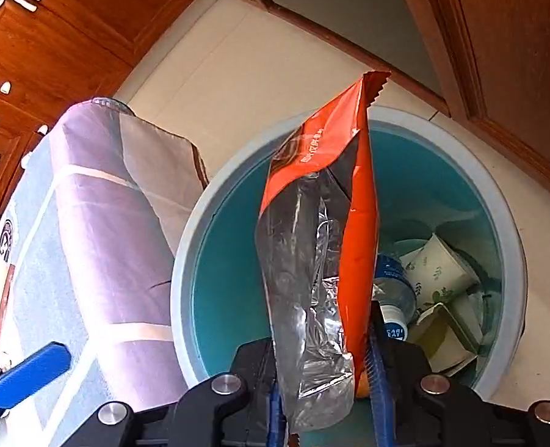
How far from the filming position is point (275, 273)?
0.280ft

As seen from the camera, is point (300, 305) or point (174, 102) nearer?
point (300, 305)

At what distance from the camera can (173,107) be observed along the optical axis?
45.75 inches

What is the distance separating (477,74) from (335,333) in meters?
0.41

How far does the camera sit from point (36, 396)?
287mm

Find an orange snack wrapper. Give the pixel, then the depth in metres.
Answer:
[328, 231], 0.085 metres

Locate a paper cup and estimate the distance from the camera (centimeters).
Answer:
[441, 267], 34.5 centimeters

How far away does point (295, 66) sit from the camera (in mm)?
896

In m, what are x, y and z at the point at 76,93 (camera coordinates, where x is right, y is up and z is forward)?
(-0.771, 0.483, 1.226)

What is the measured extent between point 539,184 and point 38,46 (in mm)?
1482

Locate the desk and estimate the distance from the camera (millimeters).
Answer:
[34,295], 325 millimeters

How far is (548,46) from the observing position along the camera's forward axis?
21.7 centimetres

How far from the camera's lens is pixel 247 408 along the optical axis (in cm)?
7.5

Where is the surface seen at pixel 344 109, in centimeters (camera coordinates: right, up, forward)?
(1.7, 2.8, 8.8)

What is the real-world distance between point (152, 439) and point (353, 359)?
4.9 cm

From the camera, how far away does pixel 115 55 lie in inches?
47.86

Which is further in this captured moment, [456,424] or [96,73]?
[96,73]

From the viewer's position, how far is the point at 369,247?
0.08 m

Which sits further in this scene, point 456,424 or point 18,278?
point 18,278

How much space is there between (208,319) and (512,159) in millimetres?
475
